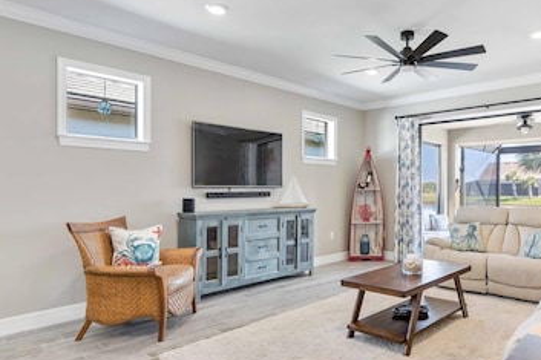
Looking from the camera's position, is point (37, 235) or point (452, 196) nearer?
point (37, 235)

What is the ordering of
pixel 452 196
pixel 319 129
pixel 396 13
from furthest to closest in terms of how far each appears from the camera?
pixel 452 196
pixel 319 129
pixel 396 13

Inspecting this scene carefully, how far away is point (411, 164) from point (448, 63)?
2731mm

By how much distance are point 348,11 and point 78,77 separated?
2.61m

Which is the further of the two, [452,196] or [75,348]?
[452,196]

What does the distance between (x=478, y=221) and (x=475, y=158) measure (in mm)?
4069

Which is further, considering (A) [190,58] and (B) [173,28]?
(A) [190,58]

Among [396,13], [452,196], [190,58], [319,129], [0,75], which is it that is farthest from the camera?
[452,196]

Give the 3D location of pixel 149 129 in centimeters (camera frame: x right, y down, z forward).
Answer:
(-118, -52, 458)

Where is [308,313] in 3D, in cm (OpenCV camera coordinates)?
(39, 123, 376)

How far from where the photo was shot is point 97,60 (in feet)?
14.1

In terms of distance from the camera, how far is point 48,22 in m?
4.00

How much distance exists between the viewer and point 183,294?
365cm

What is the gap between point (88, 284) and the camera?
3.46m

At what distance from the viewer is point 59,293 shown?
406 centimetres

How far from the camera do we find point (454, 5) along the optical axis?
303 centimetres

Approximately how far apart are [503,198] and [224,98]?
240 inches

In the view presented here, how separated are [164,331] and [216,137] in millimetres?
2346

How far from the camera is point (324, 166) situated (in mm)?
6278

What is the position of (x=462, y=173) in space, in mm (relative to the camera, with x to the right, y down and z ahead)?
(4235, -137, 8283)

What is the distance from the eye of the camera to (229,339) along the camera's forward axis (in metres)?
3.27

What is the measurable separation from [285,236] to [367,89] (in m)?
2.48

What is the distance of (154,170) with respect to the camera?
462 centimetres
